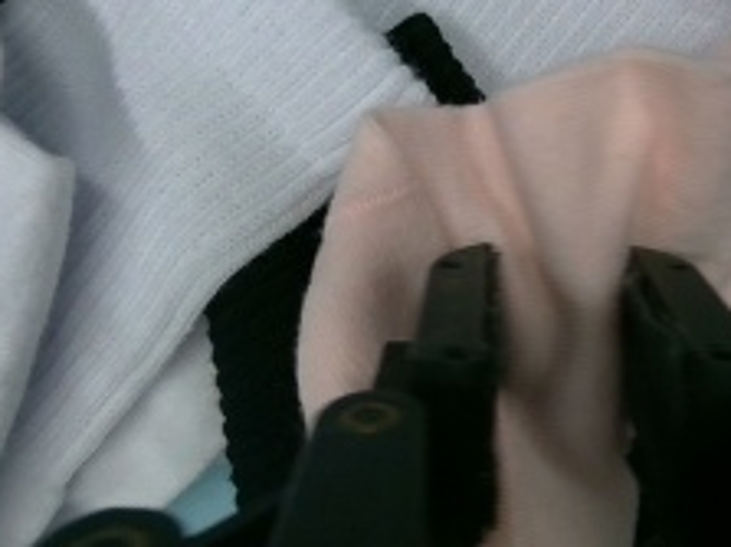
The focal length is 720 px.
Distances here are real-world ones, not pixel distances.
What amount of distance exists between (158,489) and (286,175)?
67 mm

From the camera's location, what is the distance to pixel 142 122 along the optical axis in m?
0.118

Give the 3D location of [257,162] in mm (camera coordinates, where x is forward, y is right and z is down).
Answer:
(111, -16, -17)

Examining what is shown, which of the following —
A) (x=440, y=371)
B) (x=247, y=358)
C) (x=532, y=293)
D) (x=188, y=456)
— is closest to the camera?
(x=440, y=371)

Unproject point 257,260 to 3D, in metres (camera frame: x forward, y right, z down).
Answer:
(0.113, -0.016, -0.002)

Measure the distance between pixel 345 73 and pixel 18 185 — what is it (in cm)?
4.8

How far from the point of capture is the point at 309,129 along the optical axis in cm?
11.0

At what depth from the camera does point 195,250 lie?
4.52 inches

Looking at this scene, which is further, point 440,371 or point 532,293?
point 532,293

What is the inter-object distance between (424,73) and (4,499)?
10.1cm

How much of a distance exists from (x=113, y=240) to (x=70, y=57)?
33 mm

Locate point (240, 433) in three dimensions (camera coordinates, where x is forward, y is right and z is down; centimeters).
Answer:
(11.7, -1.9, 2.5)

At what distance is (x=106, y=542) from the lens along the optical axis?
63mm

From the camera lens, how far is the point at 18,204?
0.360 ft

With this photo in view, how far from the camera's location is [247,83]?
0.112m

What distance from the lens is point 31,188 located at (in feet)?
0.356

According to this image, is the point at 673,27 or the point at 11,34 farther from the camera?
the point at 11,34

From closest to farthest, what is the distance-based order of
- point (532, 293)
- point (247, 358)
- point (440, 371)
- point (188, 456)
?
point (440, 371) → point (532, 293) → point (247, 358) → point (188, 456)

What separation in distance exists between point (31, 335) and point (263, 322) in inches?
1.40

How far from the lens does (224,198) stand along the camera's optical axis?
113 millimetres

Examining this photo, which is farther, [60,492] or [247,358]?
[60,492]

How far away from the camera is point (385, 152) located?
92mm
